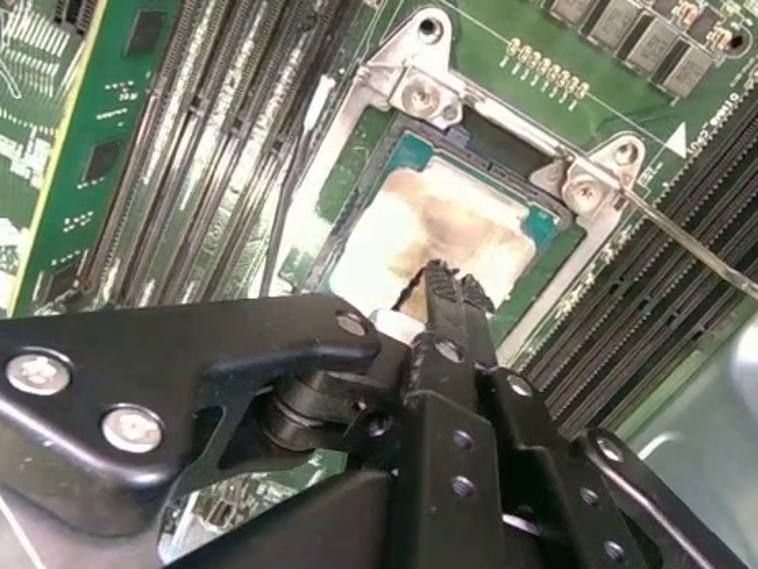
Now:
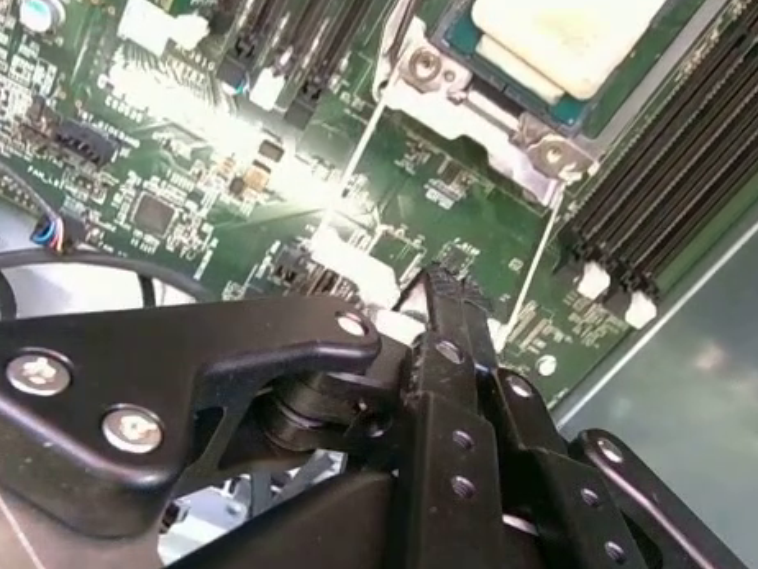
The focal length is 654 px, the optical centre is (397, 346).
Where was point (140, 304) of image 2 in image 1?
hidden
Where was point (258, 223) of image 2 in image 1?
hidden
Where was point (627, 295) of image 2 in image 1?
hidden
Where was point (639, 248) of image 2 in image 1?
hidden
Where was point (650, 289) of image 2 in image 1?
hidden
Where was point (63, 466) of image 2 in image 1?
on the gripper
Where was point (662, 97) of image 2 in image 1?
[543, 332]
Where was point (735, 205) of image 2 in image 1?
[633, 418]
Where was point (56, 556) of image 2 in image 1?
on the gripper
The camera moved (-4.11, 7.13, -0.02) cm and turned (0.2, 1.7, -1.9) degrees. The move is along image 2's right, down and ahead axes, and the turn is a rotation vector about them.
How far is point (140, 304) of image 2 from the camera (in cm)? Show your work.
Match in image 1: hidden, so can't triangulate
Depth by eye ≈ 24.4 cm
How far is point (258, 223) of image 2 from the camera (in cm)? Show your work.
Match in image 1: hidden, so can't triangulate
Depth by eye ≈ 21.4 cm
